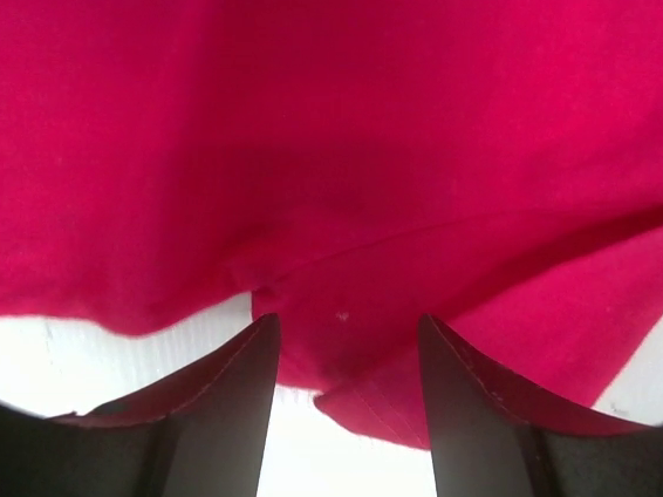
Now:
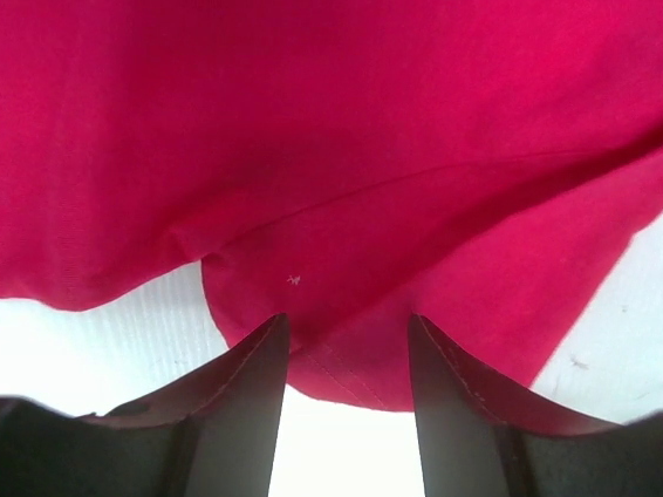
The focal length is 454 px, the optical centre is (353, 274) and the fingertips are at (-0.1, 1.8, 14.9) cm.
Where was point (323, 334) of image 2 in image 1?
[370, 371]
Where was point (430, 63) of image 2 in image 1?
[488, 112]
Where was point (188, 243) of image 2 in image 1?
[240, 276]
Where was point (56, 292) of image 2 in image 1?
[115, 318]
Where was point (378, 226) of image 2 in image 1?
[428, 267]
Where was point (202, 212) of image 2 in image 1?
[256, 247]
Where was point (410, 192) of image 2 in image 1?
[462, 236]
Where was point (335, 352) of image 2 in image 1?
[380, 389]
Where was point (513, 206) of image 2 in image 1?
[563, 255]
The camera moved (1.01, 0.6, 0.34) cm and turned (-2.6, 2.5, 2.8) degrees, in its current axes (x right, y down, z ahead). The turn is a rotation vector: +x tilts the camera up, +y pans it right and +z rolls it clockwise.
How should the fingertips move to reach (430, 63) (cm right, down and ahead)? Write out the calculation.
In image 1: (488, 112)
Lens distortion: small
With the camera's turn undone = (488, 112) rotated by (2.6, -2.5, -2.8) degrees = (460, 84)
Shift in x = 460 - 430 = 30 px
Pixels from centre = 460 - 353 = 107 px
Depth = (focal length × move right - pixels from centre × move ahead) / shift = (454 × 1.01 - 107 × 0.34) / 30 = (458.54 - 36.38) / 30 = 422.16 / 30 = 14.1 cm
Right of the camera = (x - centre x) × depth / focal length = (430 - 353) × 14.1 / 454 = 2.4 cm
Down from the camera = (y - centre y) × depth / focal length = (63 - 274) × 14.1 / 454 = -6.6 cm
Offset = (right, down, depth) - fingertips = (2.4, -6.6, 14.1) - (-0.1, 1.8, 14.9) = (2.5, -8.4, -0.8) cm
Between the fingers? no
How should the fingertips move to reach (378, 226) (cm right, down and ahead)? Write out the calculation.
In image 1: (428, 267)
Lens distortion: small
With the camera's turn undone = (428, 267) rotated by (2.6, -2.5, -2.8) degrees = (407, 243)
Shift in x = 407 - 378 = 29 px
Pixels from centre = 407 - 353 = 54 px
Depth = (focal length × move right - pixels from centre × move ahead) / shift = (454 × 1.01 - 54 × 0.34) / 29 = (458.54 - 18.36) / 29 = 440.18 / 29 = 15.2 cm
Right of the camera = (x - centre x) × depth / focal length = (378 - 353) × 15.2 / 454 = 0.8 cm
Down from the camera = (y - centre y) × depth / focal length = (226 - 274) × 15.2 / 454 = -1.6 cm
Offset = (right, down, depth) - fingertips = (0.8, -1.6, 15.2) - (-0.1, 1.8, 14.9) = (0.9, -3.4, 0.3) cm
Between the fingers? no
